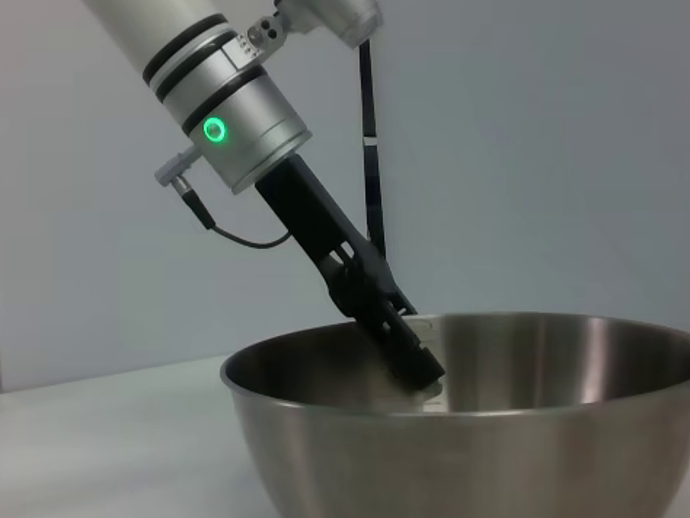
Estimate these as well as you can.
Depth estimate for the bowl at [482, 498], please.
12.7 in
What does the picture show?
A silver robot arm with a black gripper reaches into a large metal bowl on a white surface, in front of a plain pale wall.
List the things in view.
A metal bowl, a robot arm with a black gripper, a cable, a white surface and a plain wall.
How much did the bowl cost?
I can't tell the bowl's price from the photo.
